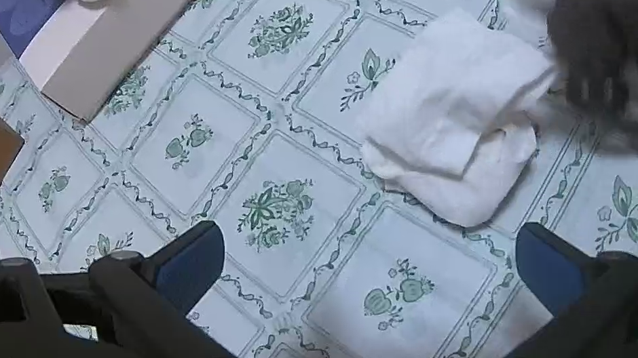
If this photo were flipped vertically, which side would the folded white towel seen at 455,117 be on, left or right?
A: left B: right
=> B
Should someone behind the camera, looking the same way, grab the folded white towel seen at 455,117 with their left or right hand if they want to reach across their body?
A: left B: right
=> A
